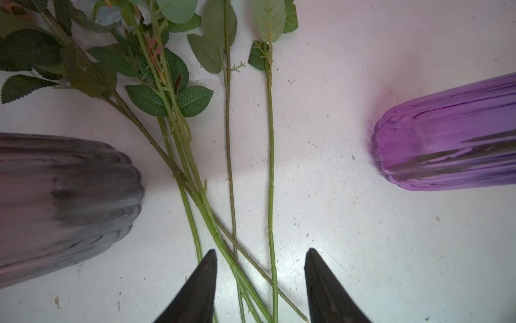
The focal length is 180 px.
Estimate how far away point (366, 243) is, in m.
0.235
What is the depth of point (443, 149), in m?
0.170
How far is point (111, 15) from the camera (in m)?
0.169
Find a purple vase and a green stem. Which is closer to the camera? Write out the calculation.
Purple vase: at (445, 137), depth ≈ 16.5 cm
Green stem: at (269, 56), depth ≈ 22.4 cm
Depths: 16.5 < 22.4
Closer to the camera: purple vase
